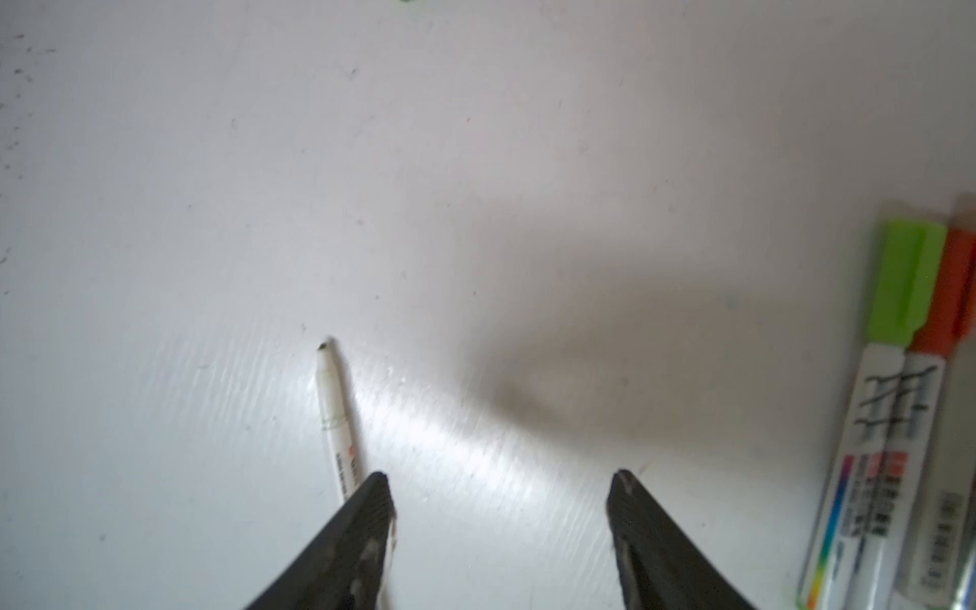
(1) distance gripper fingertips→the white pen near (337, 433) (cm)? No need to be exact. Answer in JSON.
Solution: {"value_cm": 8}
